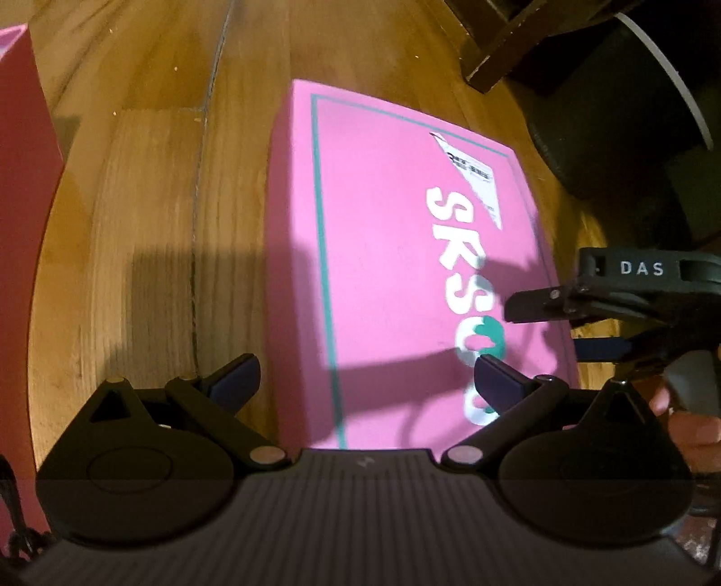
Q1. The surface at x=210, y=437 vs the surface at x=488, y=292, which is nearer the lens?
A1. surface at x=210, y=437

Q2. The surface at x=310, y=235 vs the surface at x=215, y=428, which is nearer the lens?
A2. surface at x=215, y=428

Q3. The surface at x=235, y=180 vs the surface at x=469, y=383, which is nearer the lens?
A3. surface at x=469, y=383

